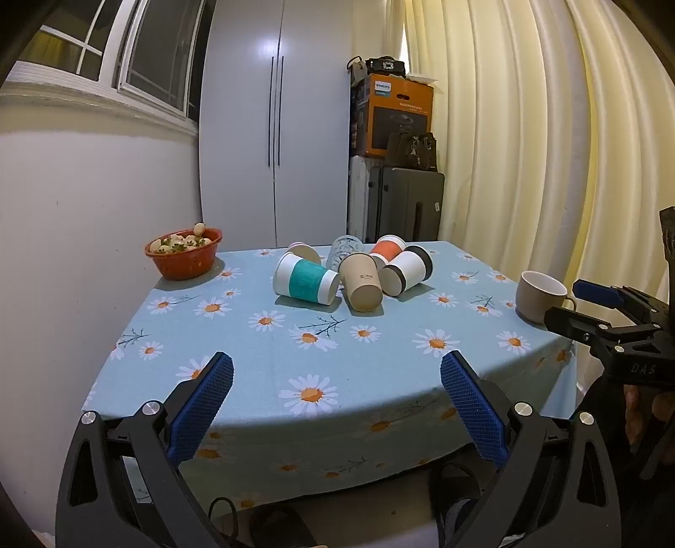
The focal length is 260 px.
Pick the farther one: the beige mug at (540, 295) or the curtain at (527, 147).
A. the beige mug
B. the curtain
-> B
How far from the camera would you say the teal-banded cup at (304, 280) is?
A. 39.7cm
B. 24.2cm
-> A
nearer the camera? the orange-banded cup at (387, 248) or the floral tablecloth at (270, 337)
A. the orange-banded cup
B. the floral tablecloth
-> B
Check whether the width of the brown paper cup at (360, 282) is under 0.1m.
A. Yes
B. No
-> A
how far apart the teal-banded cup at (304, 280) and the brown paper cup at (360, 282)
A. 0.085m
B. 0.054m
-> A
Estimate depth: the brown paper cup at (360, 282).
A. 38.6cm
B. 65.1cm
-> A
